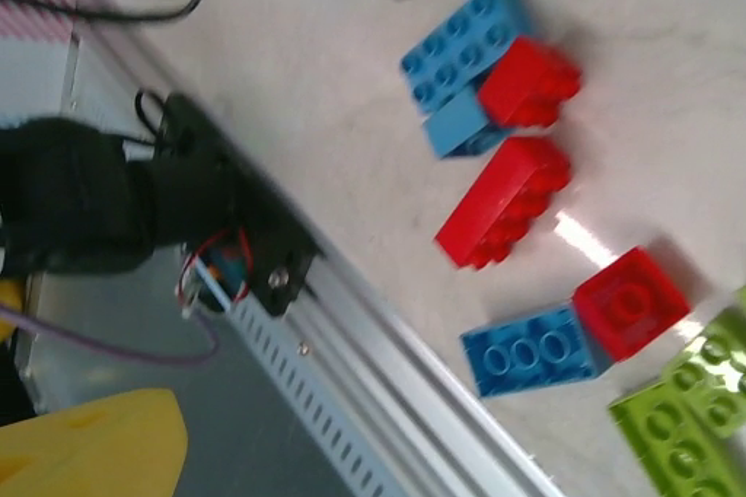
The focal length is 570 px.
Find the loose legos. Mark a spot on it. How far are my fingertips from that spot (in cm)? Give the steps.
Where the fingertips would meet: at (465, 416), depth ≈ 9.3 cm
Loose legos: at (504, 198), depth ≈ 24.0 cm
Forward = object depth − fingertip depth = 24.0 − 9.3 = 14.7 cm
Right of the fingertips ≈ 1.9 cm
Down from the fingertips ≈ -3.6 cm
Distance = √(forward² + right² + down²) = √(14.7² + 1.9² + (-3.6)²) = 15.3 cm
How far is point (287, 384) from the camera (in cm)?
40.3
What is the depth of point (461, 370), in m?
0.305
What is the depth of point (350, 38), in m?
0.333
